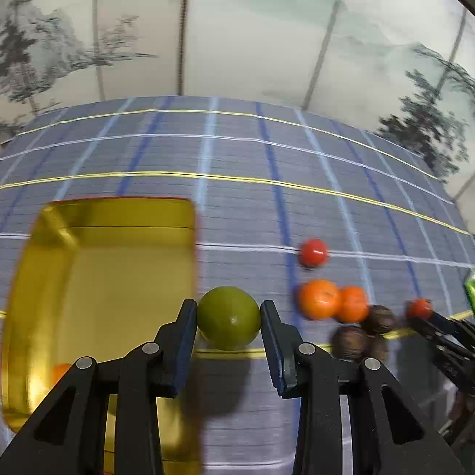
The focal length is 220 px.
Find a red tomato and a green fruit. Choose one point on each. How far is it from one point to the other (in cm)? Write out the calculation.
Red tomato: at (312, 254), depth ≈ 21.8 cm
Green fruit: at (229, 319), depth ≈ 10.5 cm
Difference across the image ≈ 9.1 cm
Depth difference = 21.8 − 10.5 = 11.3 cm
Straight-line distance = √(difference across the image² + depth difference²) = √(9.1² + 11.3²) = 14.5 cm
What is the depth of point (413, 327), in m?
0.207
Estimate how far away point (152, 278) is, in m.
0.208
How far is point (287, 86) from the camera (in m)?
0.667
